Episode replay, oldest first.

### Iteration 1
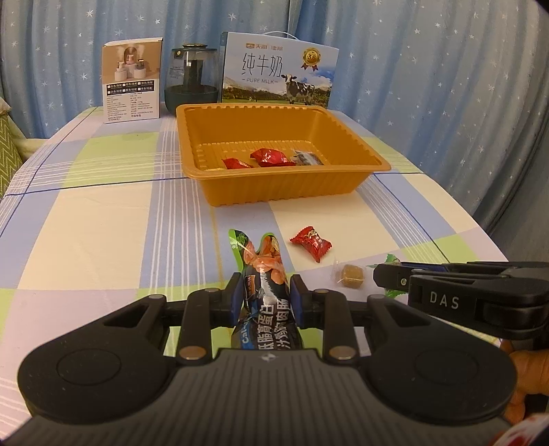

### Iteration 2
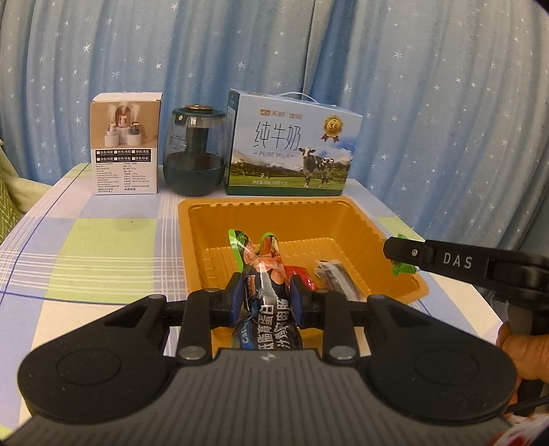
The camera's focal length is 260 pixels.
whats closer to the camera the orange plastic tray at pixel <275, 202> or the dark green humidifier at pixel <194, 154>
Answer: orange plastic tray
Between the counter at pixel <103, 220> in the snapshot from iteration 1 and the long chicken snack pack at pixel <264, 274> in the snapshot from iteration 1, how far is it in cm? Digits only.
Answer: 22.0
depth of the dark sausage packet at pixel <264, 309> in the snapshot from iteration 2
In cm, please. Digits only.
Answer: 13.2
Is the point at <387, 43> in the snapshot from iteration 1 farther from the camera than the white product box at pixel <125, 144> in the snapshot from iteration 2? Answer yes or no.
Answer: yes
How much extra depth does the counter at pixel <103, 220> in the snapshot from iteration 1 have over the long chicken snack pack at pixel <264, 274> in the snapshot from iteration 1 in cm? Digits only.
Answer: 10.6
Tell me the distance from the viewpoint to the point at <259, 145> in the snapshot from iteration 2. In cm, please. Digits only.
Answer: 48.0
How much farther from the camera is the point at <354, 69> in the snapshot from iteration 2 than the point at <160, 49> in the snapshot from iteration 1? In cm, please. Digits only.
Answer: 17.0
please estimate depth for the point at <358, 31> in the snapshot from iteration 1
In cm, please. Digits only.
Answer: 62.7
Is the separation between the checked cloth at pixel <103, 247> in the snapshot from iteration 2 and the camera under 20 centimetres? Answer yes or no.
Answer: no
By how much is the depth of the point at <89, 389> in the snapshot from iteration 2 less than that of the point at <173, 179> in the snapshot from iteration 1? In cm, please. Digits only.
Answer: 29.7
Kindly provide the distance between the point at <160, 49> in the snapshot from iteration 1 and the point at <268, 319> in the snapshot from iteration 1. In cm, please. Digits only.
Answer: 54.7
